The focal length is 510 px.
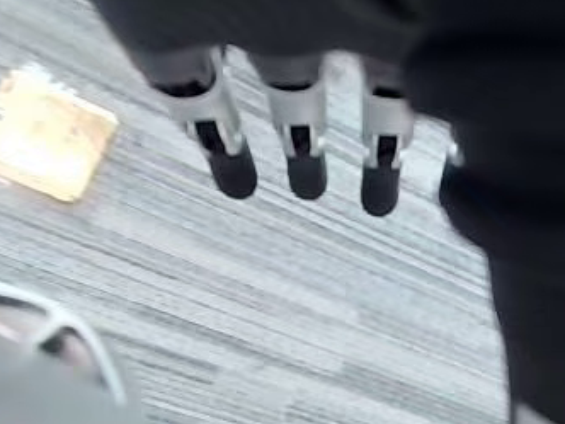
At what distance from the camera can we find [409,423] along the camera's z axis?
0.55m

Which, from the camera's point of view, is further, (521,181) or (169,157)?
(169,157)

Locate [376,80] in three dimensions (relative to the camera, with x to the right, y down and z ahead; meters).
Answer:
(0.026, -0.036, 0.144)

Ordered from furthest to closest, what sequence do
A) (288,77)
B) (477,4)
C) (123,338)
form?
1. (123,338)
2. (288,77)
3. (477,4)

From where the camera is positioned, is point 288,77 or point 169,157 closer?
point 288,77

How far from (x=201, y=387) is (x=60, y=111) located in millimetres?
301

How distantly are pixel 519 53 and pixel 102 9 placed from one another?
7.8 centimetres

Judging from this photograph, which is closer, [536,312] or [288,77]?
[536,312]

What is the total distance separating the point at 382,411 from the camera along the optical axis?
1.780ft

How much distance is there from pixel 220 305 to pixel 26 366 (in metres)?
0.40

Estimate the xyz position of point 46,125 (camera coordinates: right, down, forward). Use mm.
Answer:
(-221, -79, 546)

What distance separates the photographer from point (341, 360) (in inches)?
21.58

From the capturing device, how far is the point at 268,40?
8.4 centimetres

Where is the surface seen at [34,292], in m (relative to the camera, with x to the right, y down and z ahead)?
(-0.222, 0.075, 0.502)

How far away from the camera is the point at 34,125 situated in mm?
544

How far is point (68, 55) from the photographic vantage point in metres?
0.57

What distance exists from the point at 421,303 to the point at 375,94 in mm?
479

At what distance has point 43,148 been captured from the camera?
540mm

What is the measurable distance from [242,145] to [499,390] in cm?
54.9

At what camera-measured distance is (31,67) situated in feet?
1.84

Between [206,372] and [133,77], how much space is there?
0.31 metres

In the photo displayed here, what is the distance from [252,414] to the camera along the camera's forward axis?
513 mm

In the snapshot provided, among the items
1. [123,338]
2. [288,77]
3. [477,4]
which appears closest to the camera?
[477,4]
